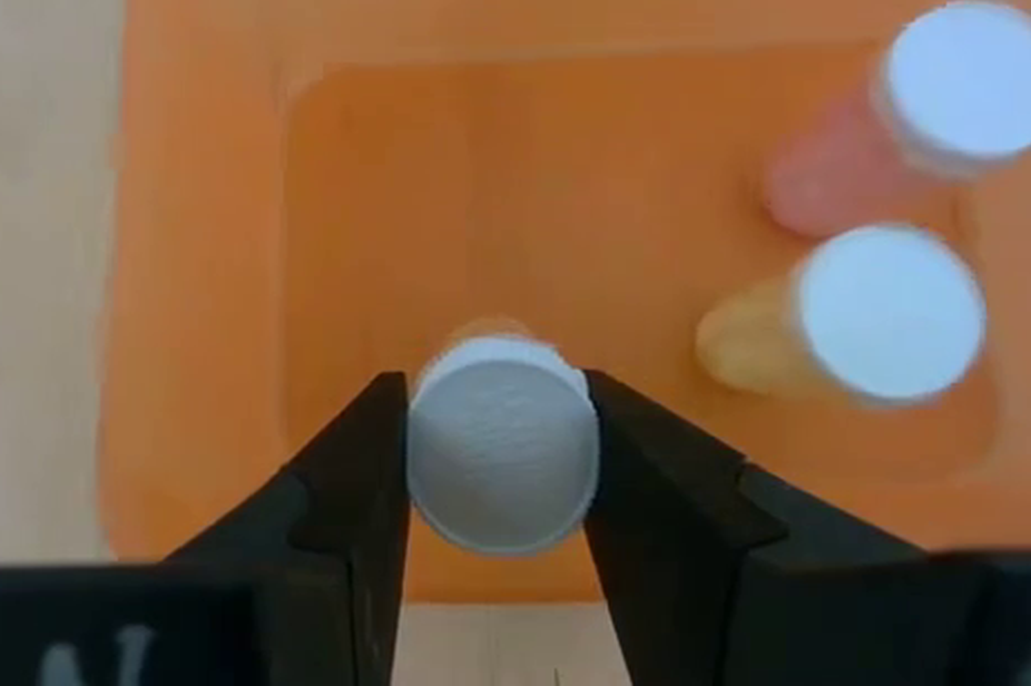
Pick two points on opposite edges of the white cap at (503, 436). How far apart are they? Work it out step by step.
Real size: about 2.6 cm
Opposite edges: (503, 337), (503, 553)
Apparent size = 553 - 337 = 216 px
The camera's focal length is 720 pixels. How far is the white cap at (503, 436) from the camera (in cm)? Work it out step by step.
Depth = focal length * real size / apparent size = 720 * 2.6 / 216 = 8.7 cm
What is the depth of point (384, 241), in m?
0.18
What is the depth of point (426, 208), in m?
0.18
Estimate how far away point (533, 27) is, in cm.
18.4
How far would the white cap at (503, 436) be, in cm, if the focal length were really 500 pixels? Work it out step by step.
Depth = focal length * real size / apparent size = 500 * 2.6 / 216 = 6.0 cm
